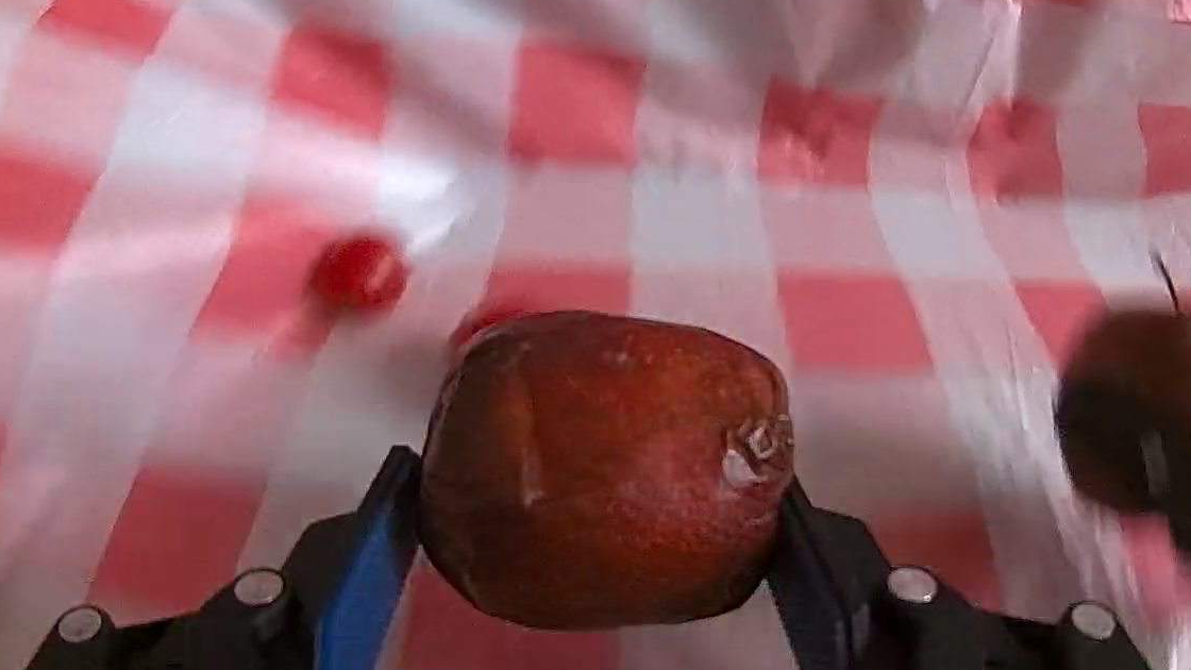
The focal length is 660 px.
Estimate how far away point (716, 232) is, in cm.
27.7
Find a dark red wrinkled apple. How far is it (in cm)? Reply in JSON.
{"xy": [608, 469], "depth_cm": 8.7}
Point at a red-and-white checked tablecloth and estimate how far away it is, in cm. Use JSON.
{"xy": [699, 150], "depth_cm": 29.7}
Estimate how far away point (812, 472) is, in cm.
19.0
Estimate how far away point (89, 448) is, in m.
0.178
